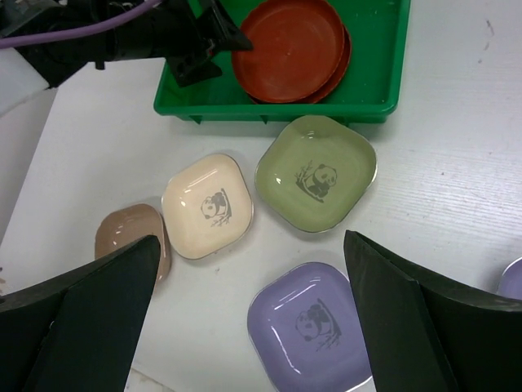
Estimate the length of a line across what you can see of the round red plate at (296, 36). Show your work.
Real span ≈ 14.0 cm
Edges: (252, 51), (342, 51)
Span in the image = 342 - 252 = 90 px
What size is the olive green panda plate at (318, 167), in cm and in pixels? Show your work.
Real span ≈ 14.4 cm
Edges: (281, 215), (348, 128)
Span in the image = √((348 - 281)² + (215 - 128)²) = 110 px
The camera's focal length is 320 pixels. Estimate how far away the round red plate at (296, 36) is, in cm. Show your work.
Distance = focal length × real span / span in the image = 320 × 14.0 / 90 = 49.8 cm
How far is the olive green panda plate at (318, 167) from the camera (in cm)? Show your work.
Distance = focal length × real span / span in the image = 320 × 14.4 / 110 = 41.9 cm
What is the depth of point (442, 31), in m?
0.429
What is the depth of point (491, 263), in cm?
34.9
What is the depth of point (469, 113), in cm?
39.3
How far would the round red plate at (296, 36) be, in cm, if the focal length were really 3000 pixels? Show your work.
Distance = focal length × real span / span in the image = 3000 × 14.0 / 90 = 466.7 cm
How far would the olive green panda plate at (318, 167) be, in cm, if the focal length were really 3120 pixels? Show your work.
Distance = focal length × real span / span in the image = 3120 × 14.4 / 110 = 408.4 cm
